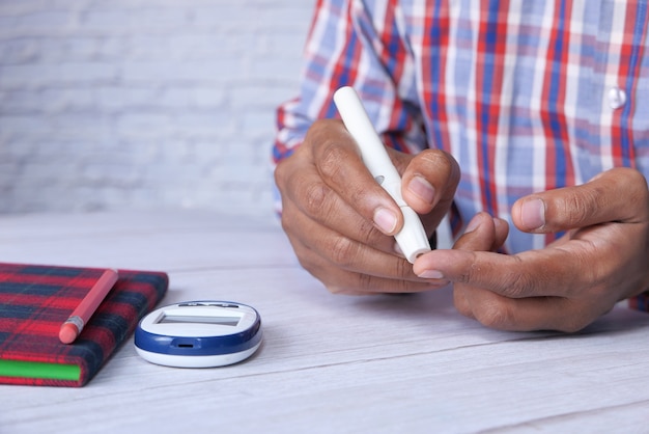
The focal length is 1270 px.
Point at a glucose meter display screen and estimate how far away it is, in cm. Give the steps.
Pixel: (198, 320)
Endpoints: (160, 319), (237, 321)
Apparent span = sqrt((237 - 160)**2 + (321 - 319)**2) = 77 px
True span ~ 4.3 cm
Depth = focal length * true span / apparent span = 1270 * 4.3 / 77 = 70.9 cm
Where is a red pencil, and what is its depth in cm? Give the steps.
Pixel: (87, 306)
Endpoints: (62, 342), (115, 270)
Apparent span = sqrt((115 - 62)**2 + (342 - 270)**2) = 89 px
True span ~ 4.8 cm
Depth = focal length * true span / apparent span = 1270 * 4.8 / 89 = 68.5 cm
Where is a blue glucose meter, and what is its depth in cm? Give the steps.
Pixel: (199, 334)
Endpoints: (135, 338), (260, 329)
Apparent span = sqrt((260 - 135)**2 + (338 - 329)**2) = 125 px
True span ~ 6.7 cm
Depth = focal length * true span / apparent span = 1270 * 6.7 / 125 = 68.1 cm
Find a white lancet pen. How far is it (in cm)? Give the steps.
Pixel: (382, 169)
Endpoints: (342, 88), (421, 252)
Apparent span = sqrt((421 - 342)**2 + (252 - 88)**2) = 182 px
True span ~ 10.9 cm
Depth = focal length * true span / apparent span = 1270 * 10.9 / 182 = 76.1 cm
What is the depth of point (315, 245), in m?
0.797
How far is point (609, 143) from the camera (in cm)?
89.6
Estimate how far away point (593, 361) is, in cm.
69.7
